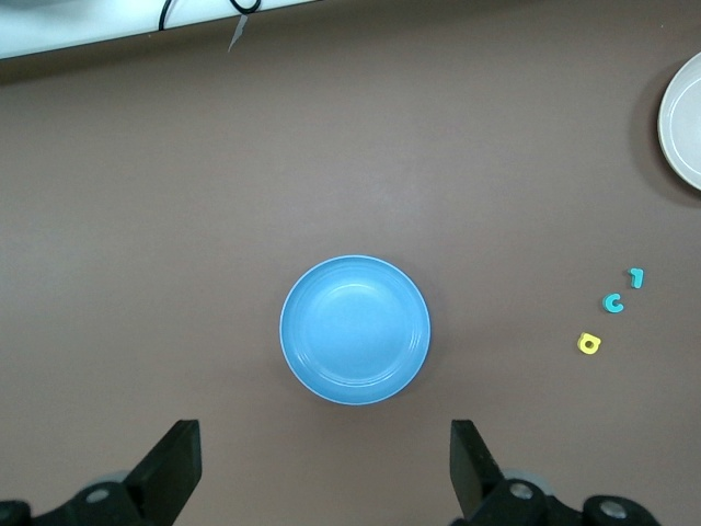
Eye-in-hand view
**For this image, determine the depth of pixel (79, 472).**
60.1 cm.

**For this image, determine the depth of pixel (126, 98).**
58.8 cm.

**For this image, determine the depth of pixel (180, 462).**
13.2 cm.

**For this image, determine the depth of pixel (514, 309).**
56.8 cm.

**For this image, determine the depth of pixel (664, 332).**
56.0 cm.

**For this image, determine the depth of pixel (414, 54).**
56.8 cm.

